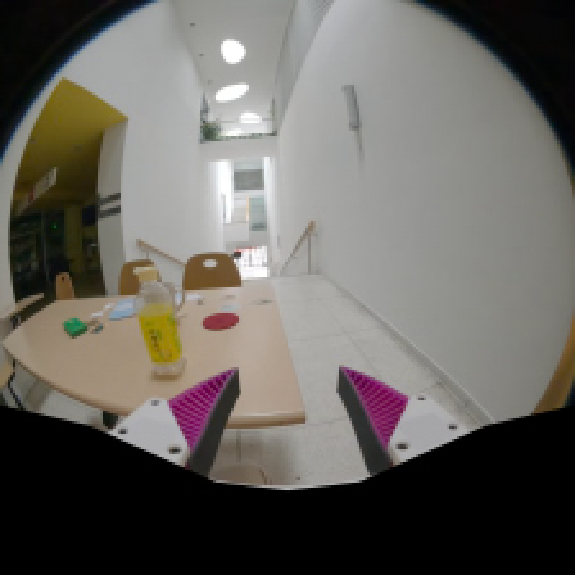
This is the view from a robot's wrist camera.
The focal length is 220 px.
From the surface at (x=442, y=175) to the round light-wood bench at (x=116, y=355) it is 173 cm.
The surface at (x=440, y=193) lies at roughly 111 cm from the camera.
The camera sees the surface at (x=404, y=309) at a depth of 170 cm.
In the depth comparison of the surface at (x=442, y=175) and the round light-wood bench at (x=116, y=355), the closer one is the round light-wood bench at (x=116, y=355).
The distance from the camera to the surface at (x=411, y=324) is 160 cm.
